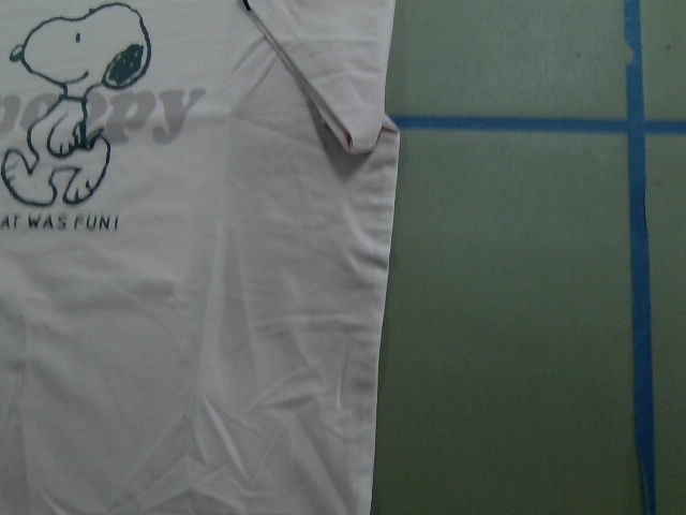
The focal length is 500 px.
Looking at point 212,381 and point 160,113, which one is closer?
point 212,381

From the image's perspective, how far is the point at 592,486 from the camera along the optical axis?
0.265 metres

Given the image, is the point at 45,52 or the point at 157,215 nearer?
the point at 157,215

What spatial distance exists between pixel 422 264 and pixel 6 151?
1.035ft

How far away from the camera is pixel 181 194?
338mm

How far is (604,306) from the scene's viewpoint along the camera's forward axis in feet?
0.935

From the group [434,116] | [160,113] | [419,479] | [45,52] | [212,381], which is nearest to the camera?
[419,479]

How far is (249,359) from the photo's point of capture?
1.000 ft

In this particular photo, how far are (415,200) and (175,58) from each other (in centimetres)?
20.8

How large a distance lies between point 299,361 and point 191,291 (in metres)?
0.085

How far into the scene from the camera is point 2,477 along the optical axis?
309 millimetres

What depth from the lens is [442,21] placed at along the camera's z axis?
342mm

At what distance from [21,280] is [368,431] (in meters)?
0.255

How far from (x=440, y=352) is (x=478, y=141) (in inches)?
5.37

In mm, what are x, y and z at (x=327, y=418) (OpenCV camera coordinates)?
(-10, 95, 290)

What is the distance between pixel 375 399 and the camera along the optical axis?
0.290 metres

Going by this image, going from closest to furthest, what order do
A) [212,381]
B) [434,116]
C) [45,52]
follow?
[212,381] → [434,116] → [45,52]

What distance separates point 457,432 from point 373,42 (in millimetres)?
260

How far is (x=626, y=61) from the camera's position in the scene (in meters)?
0.317

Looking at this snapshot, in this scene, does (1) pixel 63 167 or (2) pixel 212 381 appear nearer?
(2) pixel 212 381

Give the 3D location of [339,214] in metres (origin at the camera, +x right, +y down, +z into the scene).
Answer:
(-0.003, -0.027, 0.319)

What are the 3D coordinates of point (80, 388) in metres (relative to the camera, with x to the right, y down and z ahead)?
(-0.168, 0.085, 0.315)

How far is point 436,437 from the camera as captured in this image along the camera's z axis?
11.06 inches
